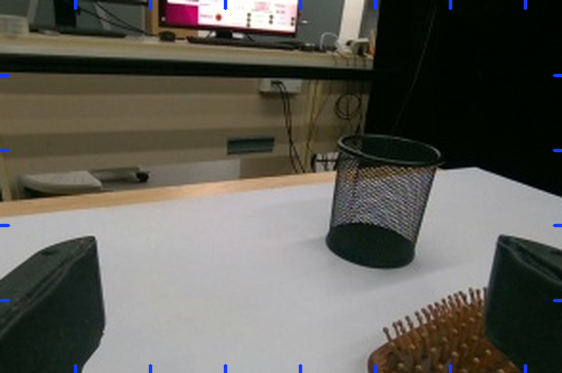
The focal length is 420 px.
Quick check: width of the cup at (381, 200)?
~7.8 cm
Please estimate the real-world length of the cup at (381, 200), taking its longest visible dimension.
~12.5 cm
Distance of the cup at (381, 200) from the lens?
~33.9 cm
